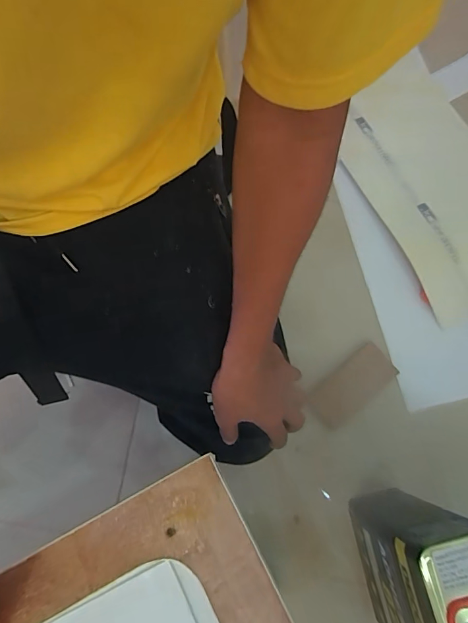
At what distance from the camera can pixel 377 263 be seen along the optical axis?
0.673m

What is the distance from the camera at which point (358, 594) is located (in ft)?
1.784

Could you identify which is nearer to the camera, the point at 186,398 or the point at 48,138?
the point at 48,138

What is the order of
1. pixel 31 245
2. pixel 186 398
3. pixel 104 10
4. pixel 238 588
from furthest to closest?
pixel 186 398 > pixel 31 245 > pixel 238 588 > pixel 104 10

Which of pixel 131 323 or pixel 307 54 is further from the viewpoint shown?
pixel 131 323

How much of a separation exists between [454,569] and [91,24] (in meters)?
0.484

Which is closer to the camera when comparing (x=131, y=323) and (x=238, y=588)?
(x=238, y=588)

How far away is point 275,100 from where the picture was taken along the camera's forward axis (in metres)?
0.252

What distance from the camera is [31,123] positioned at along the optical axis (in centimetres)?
24.9

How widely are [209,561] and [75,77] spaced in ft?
1.143

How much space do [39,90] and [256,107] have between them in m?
0.140

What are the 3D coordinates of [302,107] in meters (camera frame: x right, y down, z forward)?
(0.043, -0.130, 0.249)

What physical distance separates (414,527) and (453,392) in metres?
0.278

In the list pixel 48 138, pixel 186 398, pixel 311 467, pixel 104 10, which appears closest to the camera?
pixel 104 10

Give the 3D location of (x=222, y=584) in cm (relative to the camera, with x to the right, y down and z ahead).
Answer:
(-0.9, 21.2, 30.3)

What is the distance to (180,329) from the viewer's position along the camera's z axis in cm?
40.3

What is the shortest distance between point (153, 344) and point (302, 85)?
270 mm

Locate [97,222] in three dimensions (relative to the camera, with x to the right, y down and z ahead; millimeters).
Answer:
(-133, -87, 381)

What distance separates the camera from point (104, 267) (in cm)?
39.1

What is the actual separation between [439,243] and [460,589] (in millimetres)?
484

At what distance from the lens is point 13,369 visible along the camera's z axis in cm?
38.9

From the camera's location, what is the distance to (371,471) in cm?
58.6

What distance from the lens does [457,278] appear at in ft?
2.031
